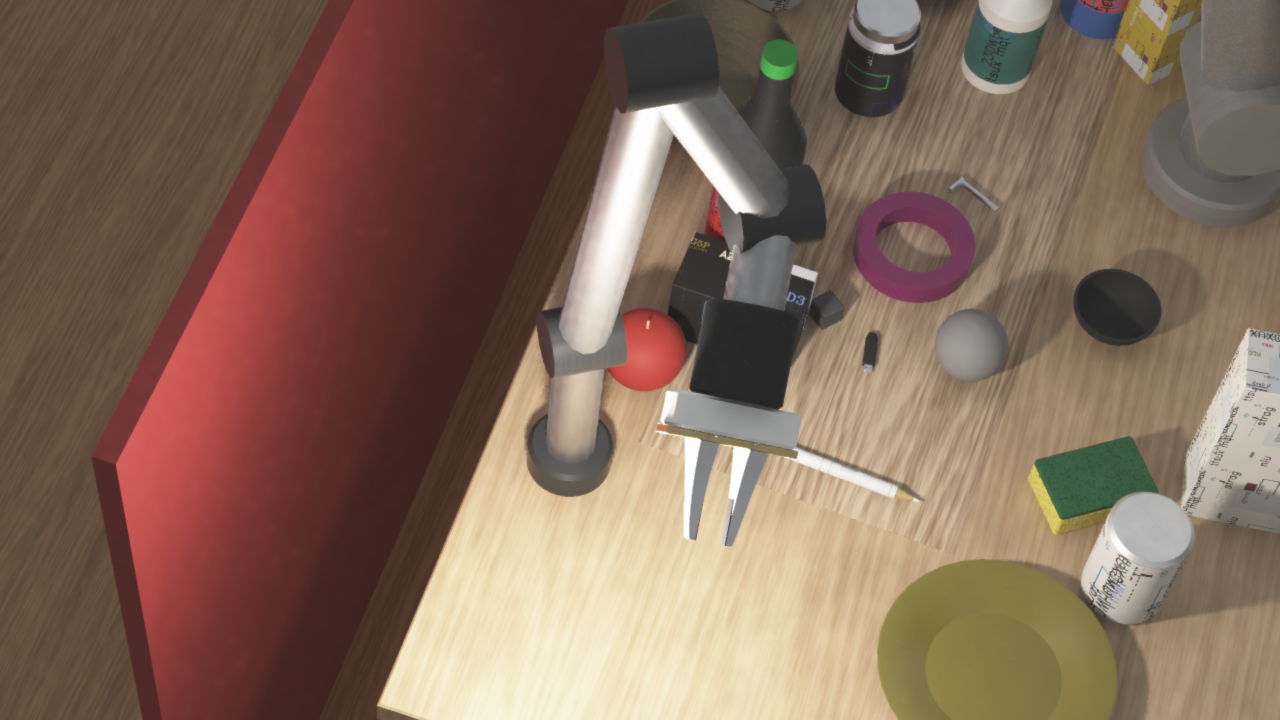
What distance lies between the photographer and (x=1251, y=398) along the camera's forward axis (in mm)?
2127

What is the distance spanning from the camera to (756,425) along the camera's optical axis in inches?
70.95

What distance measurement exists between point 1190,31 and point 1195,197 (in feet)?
0.519

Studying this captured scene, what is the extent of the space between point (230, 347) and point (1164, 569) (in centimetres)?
80.1

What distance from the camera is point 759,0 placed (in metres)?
2.567

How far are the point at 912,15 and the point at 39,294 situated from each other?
1370 millimetres

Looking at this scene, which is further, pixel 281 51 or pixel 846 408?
pixel 281 51

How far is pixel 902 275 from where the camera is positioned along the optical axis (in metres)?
2.383

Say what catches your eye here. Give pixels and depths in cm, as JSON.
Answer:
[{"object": "hex key", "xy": [973, 192], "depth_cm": 246.8}, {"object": "ball", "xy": [971, 345], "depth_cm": 230.1}]

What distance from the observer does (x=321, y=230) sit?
2.300 meters

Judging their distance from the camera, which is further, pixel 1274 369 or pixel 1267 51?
pixel 1267 51

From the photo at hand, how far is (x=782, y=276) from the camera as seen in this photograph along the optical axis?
1.803 m

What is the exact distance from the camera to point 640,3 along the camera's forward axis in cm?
364.4

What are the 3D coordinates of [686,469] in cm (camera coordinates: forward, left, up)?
(180.9, -3.3, -7.7)

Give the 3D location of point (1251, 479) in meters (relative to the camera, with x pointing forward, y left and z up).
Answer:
(2.225, -0.532, -0.104)

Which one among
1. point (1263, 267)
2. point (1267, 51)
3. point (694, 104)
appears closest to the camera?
point (694, 104)

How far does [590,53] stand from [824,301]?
3.873 feet

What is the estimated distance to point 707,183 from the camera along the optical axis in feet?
8.055
